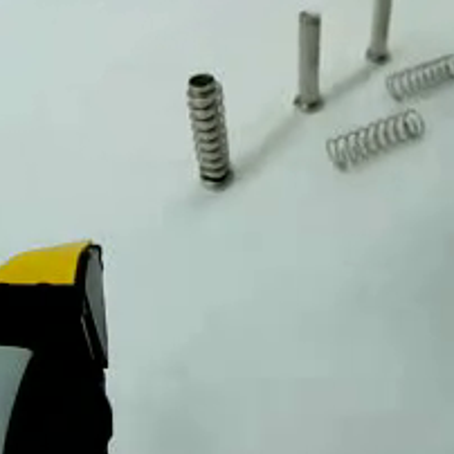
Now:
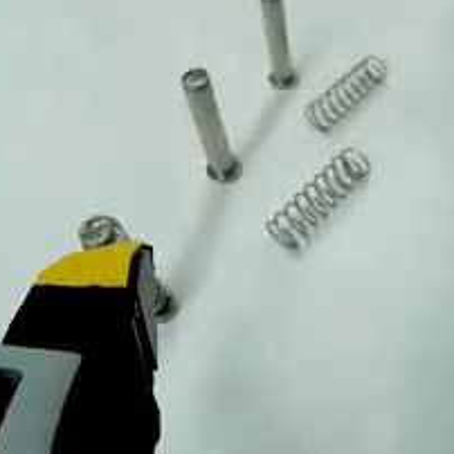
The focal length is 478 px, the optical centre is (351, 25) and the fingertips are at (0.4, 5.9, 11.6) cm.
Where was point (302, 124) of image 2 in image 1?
[380, 89]
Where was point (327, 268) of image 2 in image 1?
[366, 193]
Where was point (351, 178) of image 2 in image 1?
[407, 134]
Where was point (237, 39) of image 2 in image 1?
[347, 8]
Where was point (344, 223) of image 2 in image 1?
[391, 164]
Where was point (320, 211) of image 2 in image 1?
[373, 149]
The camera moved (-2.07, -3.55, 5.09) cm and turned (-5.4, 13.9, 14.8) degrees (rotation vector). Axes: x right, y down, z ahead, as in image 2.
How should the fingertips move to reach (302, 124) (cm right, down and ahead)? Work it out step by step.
In image 1: (380, 89)
Lens distortion: small
Without the rotation = (380, 89) rotated by (5.4, -13.9, -14.8) degrees = (274, 50)
Shift in y = 50 - 124 = -74 px
Pixels from centre = 50 - 25 = 25 px
Depth = (focal length * move down - pixels from centre * move ahead) / shift = (478 * (-3.55) - 25 * 5.09) / (-74) = (-1696.9 - 127.25) / (-74) = -1824.15 / (-74) = 24.7 cm
Right of the camera = (x - centre x) * depth / focal length = (302 - 351) * 24.7 / 478 = -2.5 cm
Down from the camera = (y - centre y) * depth / focal length = (124 - 25) * 24.7 / 478 = 5.1 cm
From the fingertips = (right, down, depth) - fingertips = (-2.5, 5.1, 24.7) - (0.4, 5.9, 11.6) = (-2.9, -0.8, 13.1) cm
Between the fingers? no
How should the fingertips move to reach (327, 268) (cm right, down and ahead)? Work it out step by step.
In image 1: (366, 193)
Lens distortion: too large to triangulate
Depth by eye ~ 17.2 cm
Right of the camera ~ -1.0 cm
Down from the camera ~ 9.6 cm
From the fingertips = (right, down, depth) - fingertips = (-1.0, 9.6, 17.2) - (0.4, 5.9, 11.6) = (-1.4, 3.7, 5.6) cm
Between the fingers? no
